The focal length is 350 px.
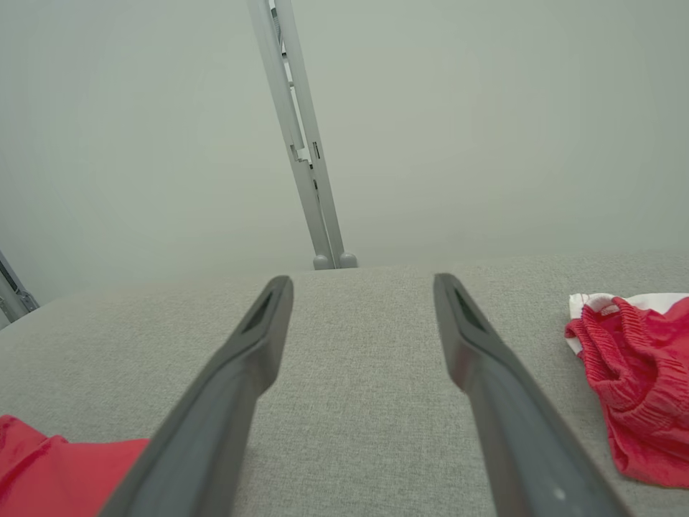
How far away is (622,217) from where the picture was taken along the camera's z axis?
69.6 cm

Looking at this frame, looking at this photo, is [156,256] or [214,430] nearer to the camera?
[214,430]

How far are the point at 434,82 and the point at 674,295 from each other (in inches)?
20.99

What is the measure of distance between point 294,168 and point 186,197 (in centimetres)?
29.3

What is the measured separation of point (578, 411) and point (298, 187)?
2.234 ft

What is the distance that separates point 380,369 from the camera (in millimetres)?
304

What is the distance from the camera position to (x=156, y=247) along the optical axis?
0.957 m

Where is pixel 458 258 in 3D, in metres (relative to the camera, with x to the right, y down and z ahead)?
(0.260, 0.001, 0.803)

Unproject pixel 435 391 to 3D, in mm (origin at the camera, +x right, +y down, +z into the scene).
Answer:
(70, 103, 274)

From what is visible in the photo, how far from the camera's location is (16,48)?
770 mm

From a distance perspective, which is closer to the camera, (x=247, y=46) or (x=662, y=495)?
(x=662, y=495)

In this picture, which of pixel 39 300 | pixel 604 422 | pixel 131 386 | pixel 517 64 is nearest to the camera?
pixel 604 422

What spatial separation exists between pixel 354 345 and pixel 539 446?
28.5 cm

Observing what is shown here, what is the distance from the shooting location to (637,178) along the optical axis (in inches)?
25.90

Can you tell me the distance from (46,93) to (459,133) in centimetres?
94.5

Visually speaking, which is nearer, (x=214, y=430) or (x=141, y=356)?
(x=214, y=430)

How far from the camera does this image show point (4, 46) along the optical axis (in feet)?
2.533

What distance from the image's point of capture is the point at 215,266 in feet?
3.103

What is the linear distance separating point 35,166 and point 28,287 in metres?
0.453

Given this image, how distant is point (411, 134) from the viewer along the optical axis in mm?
704

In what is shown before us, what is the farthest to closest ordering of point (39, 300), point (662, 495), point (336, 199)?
point (39, 300) → point (336, 199) → point (662, 495)

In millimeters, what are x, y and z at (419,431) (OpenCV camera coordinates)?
(52, 121, 247)

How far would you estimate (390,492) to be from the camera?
0.217m
